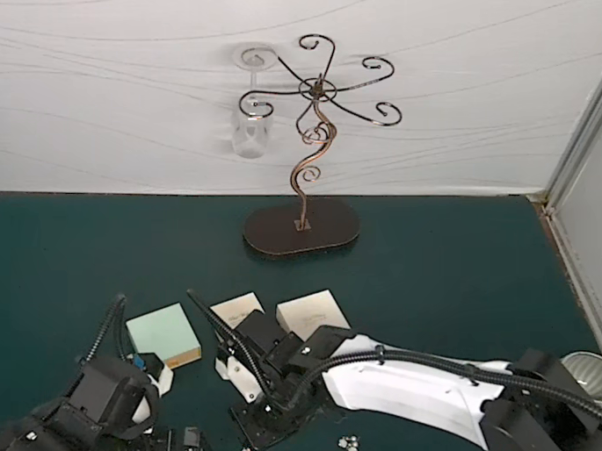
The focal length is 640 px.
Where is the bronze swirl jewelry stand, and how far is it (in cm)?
(320, 114), 98.8 cm
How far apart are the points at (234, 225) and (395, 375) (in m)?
0.63
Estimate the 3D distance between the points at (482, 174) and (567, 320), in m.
0.31
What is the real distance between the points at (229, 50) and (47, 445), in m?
0.64
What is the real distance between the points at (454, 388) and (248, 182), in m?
0.79
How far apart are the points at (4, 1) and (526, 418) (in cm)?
89.2
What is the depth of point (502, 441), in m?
0.49
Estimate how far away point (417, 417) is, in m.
0.58
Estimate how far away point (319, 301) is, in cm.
103.3
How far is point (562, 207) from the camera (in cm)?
125.8
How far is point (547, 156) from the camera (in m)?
1.20
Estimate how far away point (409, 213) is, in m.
1.20
